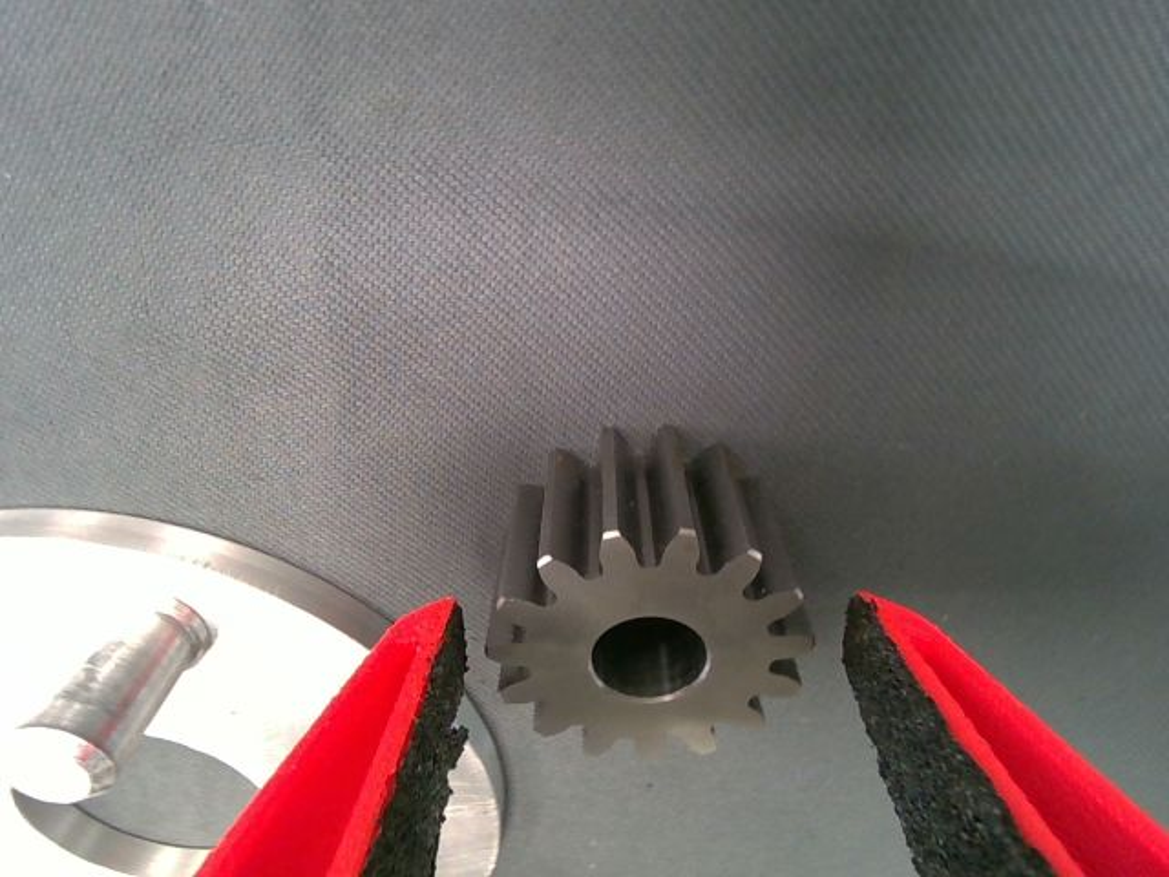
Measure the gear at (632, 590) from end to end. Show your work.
True size ≈ 3.6 cm
Edges: (499, 590), (799, 590)
Size in the image = 799 - 499 = 300 px
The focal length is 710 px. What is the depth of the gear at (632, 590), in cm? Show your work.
Distance from the camera = focal length × true size / size in the image = 710 × 3.6 / 300 = 8.5 cm
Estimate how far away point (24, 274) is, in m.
0.092
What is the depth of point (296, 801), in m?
0.063
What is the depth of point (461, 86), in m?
0.081
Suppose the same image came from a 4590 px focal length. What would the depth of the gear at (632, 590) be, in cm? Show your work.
Distance from the camera = focal length × true size / size in the image = 4590 × 3.6 / 300 = 55.1 cm
